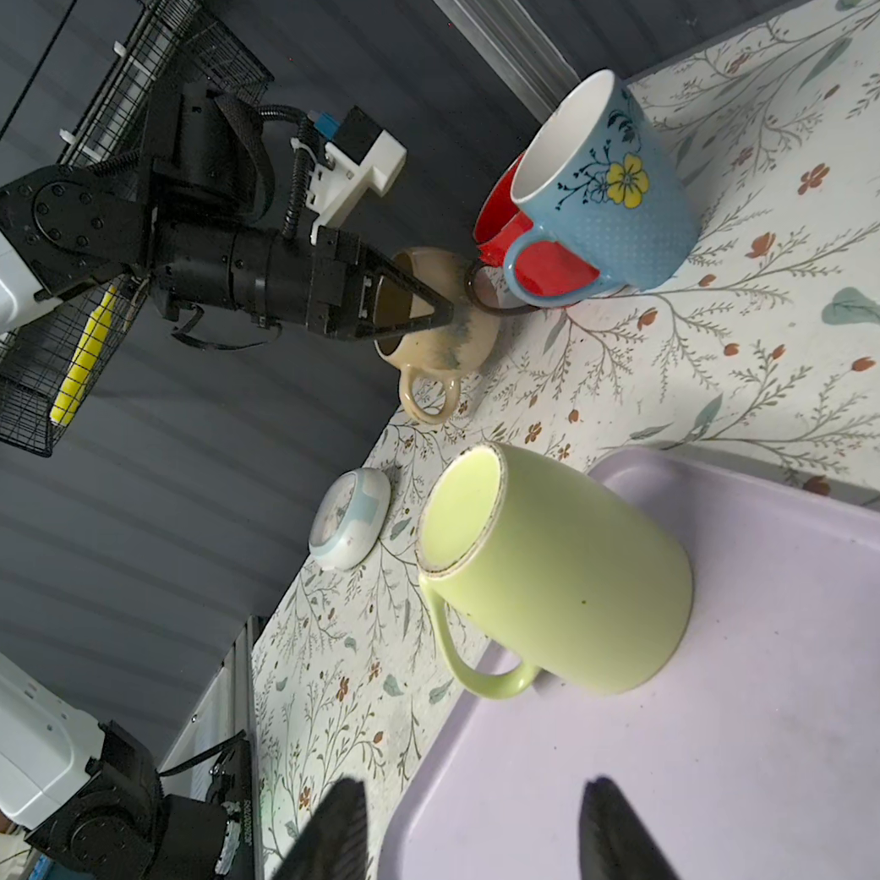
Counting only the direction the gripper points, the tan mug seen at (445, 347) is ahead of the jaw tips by 40 cm.
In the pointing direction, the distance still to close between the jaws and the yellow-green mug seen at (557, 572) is 11 cm.
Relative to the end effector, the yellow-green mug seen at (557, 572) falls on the right.
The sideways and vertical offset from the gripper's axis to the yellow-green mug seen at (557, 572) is 3 cm right and 4 cm down.
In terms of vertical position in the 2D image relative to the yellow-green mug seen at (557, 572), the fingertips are further down.
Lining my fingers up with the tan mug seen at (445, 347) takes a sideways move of 2 cm left.
